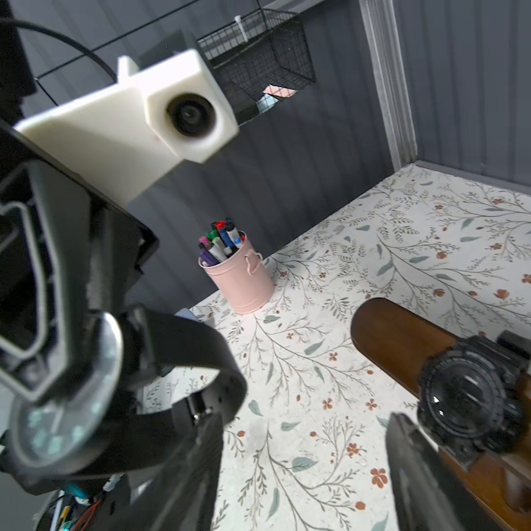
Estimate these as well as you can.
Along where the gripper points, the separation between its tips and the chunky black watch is 54 mm.
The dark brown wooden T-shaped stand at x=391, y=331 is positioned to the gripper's right.
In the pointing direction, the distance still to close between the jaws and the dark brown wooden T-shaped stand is 118 mm.
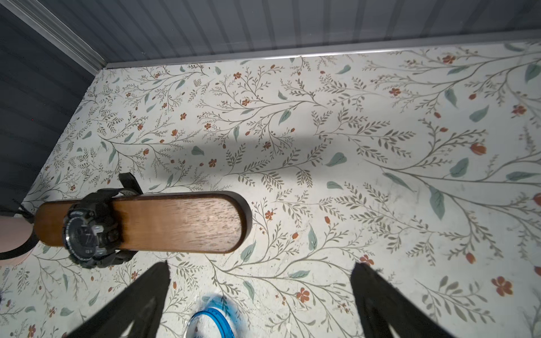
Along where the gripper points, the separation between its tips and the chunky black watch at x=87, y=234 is 61 mm.
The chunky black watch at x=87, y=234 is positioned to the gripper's left.
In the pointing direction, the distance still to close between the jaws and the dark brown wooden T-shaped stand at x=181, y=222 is 58 mm.
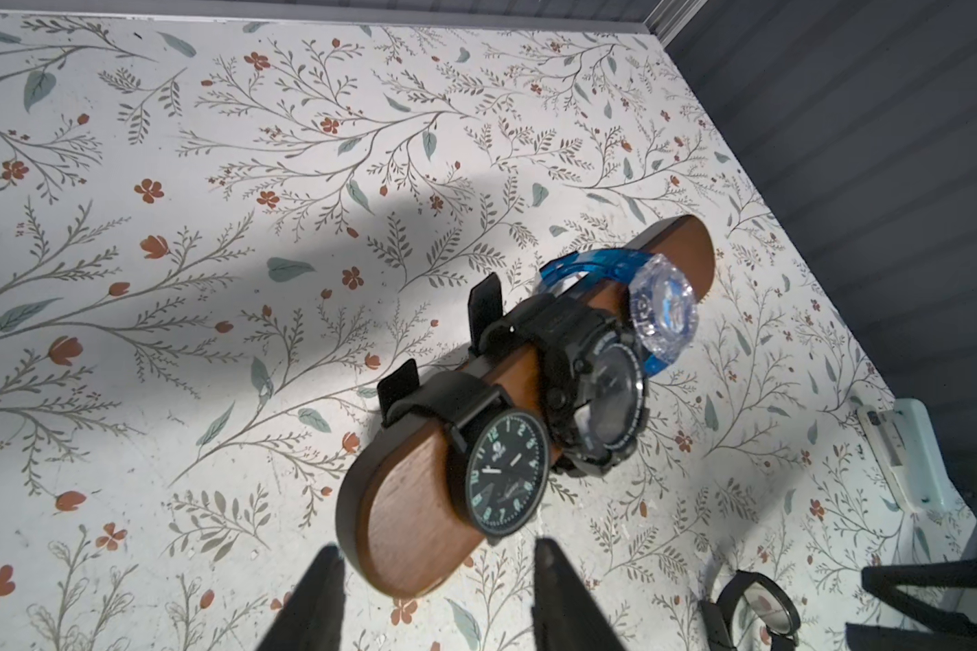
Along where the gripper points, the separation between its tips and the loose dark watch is 150 mm.
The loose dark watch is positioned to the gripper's right.
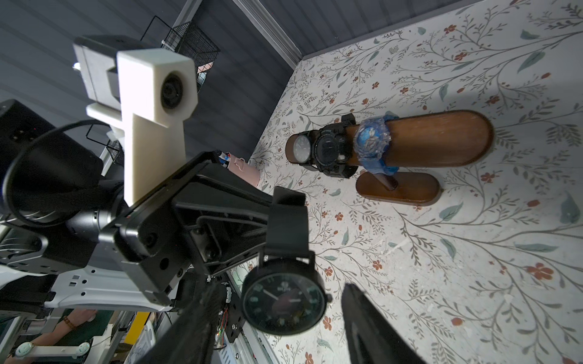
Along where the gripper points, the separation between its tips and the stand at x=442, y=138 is 117 mm.
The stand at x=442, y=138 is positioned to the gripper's right.
